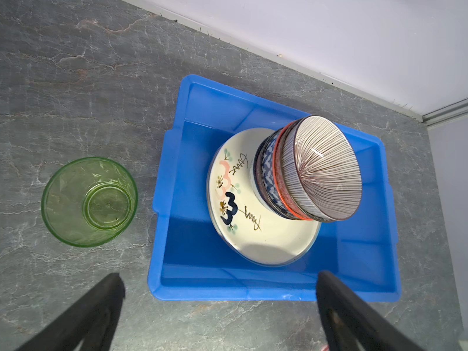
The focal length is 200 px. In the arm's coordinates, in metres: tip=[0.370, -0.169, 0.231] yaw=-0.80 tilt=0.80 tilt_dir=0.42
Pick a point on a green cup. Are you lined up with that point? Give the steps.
Green cup: at (89, 202)
Where the gripper would land if it went straight down: (163, 249)
Error right in the image ≈ -0.103 m
Error up in the image ≈ 0.061 m
Image right, in the arm's axes = (cos(yaw), sin(yaw)) = (cos(-0.80), sin(-0.80)) = (0.697, -0.717)
Image up, in the arm's axes = (-sin(yaw), cos(yaw)) = (0.717, 0.697)
Move = error right * image right + error up * image up = -0.103 * (0.697, -0.717) + 0.061 * (0.717, 0.697) = (-0.028, 0.116) m
New position = tip + move = (0.370, -0.169) + (-0.028, 0.116) = (0.342, -0.053) m
Length of the move = sqrt((-0.028)^2 + 0.116^2) = 0.119 m
Lined up (within 0.02 m)? 0.119 >= 0.02, so no
